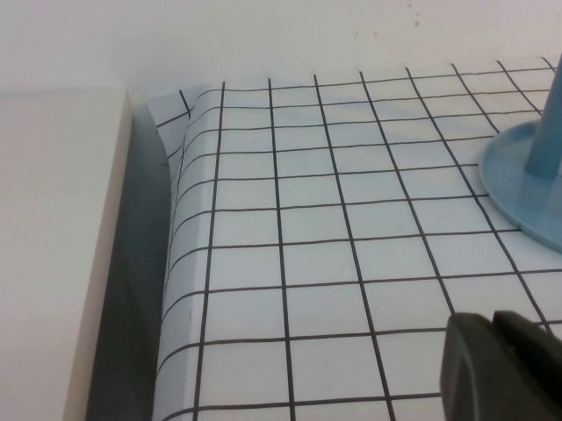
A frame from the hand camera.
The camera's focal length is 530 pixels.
Measure the beige block near (53, 246) to the surface at (104, 191), straight line.
=> around 0.068m
What's the camera's distance to the surface at (450, 106)?
=> around 0.512m
distance camera the surface at (378, 101)
=> around 0.529m
Please compare the surface at (104, 191) and the surface at (195, 403) and say which is nearer to the camera.
=> the surface at (195, 403)
camera to the beige block near (53, 246) distance pls
=> around 0.377m
distance from camera to the surface at (469, 338)?
=> around 0.097m
At what distance from the camera does the surface at (536, 196) appear?
=> around 0.395m
